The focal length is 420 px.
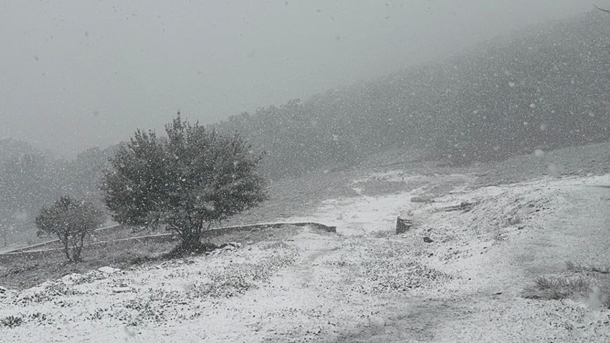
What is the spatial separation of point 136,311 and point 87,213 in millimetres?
18200

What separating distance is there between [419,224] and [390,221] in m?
4.34

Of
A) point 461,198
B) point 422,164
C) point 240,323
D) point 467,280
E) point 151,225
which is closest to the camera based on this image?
point 240,323

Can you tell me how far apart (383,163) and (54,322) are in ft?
166

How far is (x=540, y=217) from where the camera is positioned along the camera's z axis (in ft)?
52.4

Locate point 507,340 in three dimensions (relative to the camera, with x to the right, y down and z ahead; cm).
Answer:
(353, 296, 744)

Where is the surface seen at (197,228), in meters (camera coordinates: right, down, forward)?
(-5.69, 3.04, 22.32)

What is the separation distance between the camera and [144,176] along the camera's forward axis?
21339mm

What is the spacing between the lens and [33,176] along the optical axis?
2576 inches

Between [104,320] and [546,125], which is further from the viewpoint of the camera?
[546,125]

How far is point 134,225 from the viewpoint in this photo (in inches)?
850

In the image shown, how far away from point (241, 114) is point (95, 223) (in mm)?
53910

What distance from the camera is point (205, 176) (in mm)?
22059

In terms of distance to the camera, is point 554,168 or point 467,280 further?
point 554,168

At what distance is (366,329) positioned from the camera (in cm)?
873

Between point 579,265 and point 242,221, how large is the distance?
82.0ft

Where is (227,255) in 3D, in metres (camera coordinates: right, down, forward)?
(-3.48, 3.76, 18.82)

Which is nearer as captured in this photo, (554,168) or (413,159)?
(554,168)

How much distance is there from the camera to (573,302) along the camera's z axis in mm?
8599

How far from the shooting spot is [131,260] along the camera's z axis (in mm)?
20853

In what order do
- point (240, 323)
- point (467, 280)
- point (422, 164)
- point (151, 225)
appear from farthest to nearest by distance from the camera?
point (422, 164), point (151, 225), point (467, 280), point (240, 323)

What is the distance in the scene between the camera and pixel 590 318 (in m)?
7.78

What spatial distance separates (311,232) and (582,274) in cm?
1601
